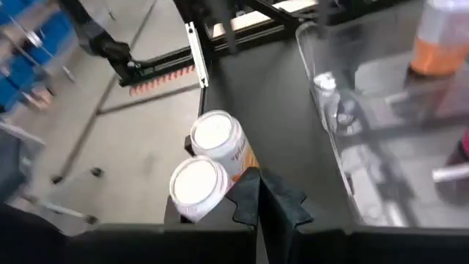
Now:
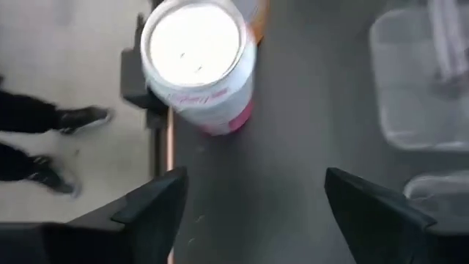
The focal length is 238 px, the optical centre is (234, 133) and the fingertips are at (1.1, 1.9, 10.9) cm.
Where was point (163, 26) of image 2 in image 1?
[180, 176]
